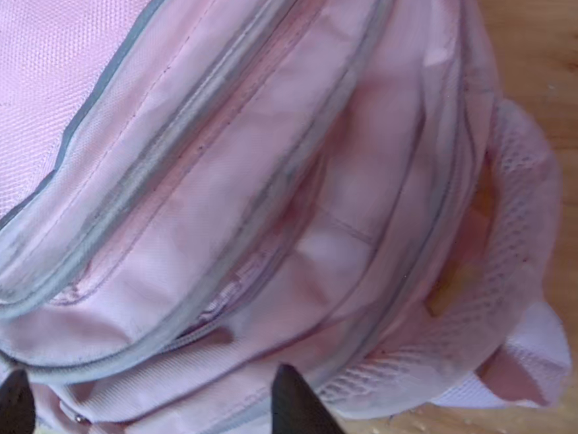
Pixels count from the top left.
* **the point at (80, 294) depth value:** 0.164 m.
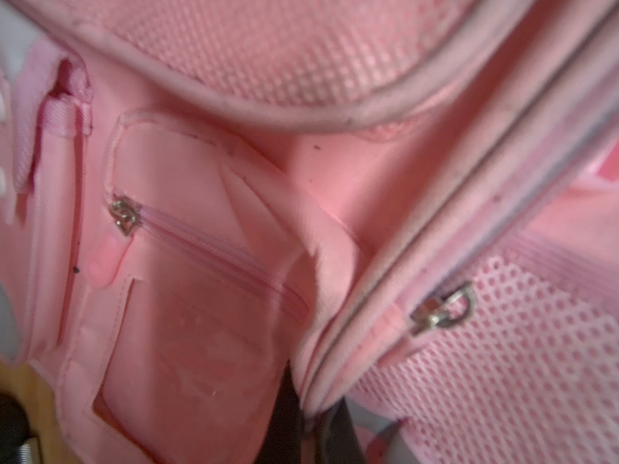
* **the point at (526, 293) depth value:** 0.064 m.
